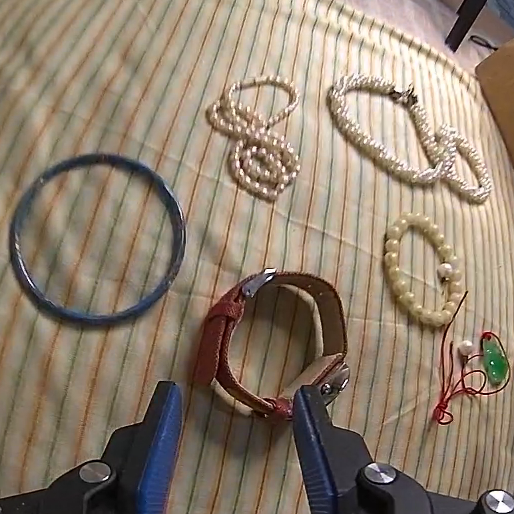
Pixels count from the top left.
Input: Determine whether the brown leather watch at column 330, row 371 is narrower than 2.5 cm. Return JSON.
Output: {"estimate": false}
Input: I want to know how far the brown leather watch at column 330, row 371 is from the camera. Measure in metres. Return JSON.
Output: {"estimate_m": 0.159}
